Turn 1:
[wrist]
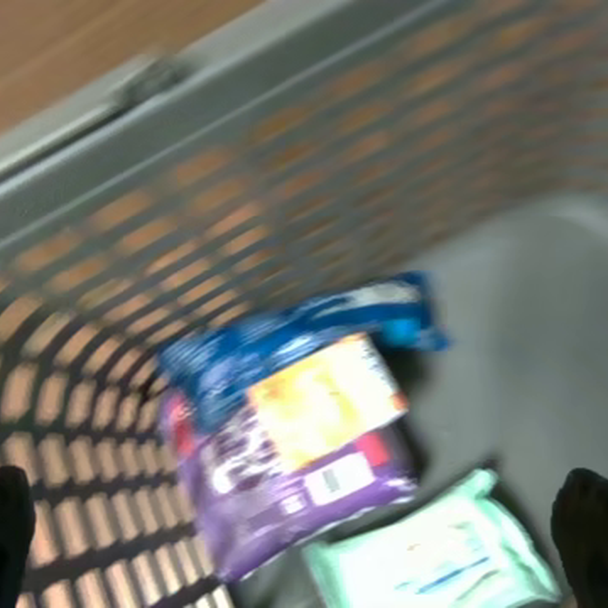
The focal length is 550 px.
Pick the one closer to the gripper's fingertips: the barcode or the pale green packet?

barcode

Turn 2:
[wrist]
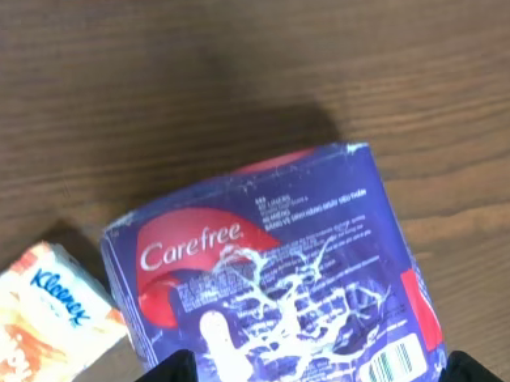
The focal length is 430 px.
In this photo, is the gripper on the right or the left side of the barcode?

left

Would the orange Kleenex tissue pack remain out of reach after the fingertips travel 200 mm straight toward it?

No

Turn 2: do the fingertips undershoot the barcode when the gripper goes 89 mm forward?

No

